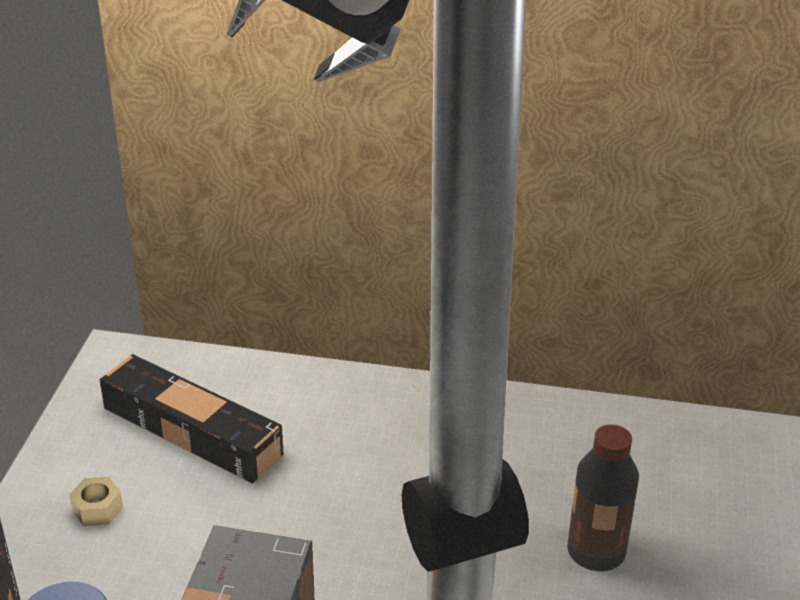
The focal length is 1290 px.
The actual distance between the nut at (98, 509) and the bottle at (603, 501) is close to 0.432 m.
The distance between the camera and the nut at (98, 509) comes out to 1.117 m.
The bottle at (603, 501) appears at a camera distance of 1.044 m.
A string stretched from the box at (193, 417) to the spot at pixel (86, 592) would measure 0.270 m.
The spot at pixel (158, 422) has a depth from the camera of 1.206 m.
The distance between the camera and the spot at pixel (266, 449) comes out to 1.169 m.
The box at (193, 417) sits 1.183 m from the camera.
